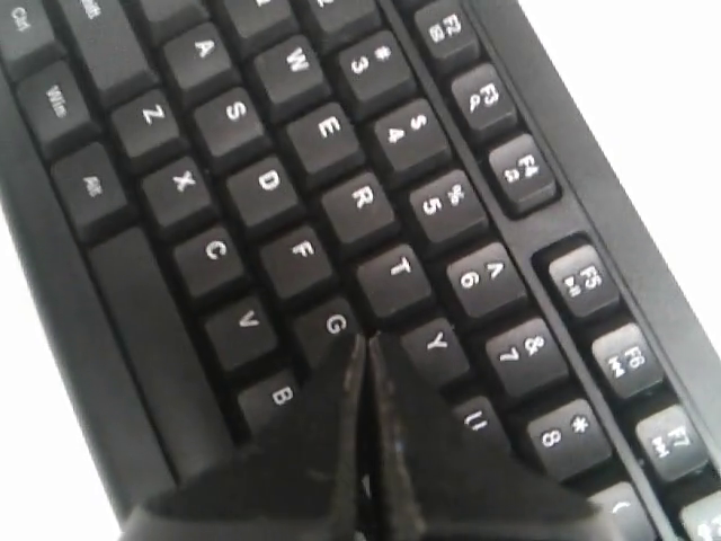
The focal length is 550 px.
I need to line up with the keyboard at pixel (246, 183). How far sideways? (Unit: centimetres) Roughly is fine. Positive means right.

-3

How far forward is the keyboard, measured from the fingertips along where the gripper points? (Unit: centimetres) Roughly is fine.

3

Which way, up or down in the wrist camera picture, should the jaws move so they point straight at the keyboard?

up

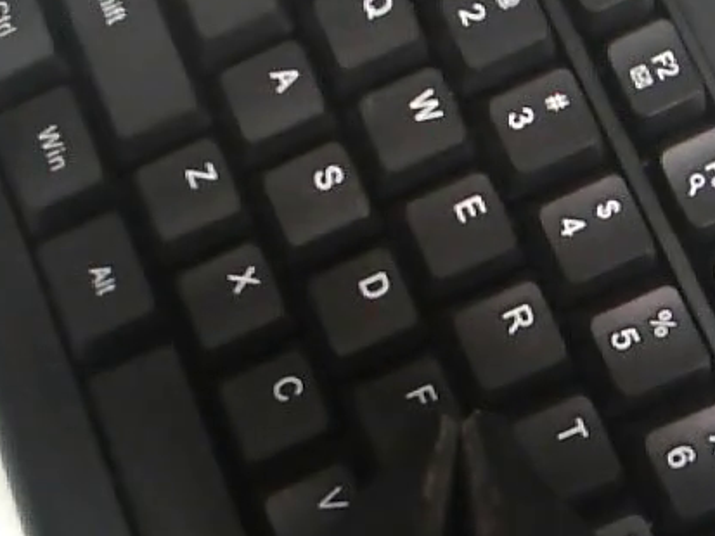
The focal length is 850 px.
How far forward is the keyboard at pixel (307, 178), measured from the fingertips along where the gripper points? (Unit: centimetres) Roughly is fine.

3

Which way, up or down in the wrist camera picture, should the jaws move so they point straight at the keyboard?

up

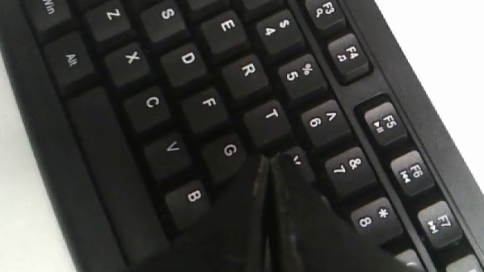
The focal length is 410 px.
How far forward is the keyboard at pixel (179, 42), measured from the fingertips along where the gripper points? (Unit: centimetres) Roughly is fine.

5

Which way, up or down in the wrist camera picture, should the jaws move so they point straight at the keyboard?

up

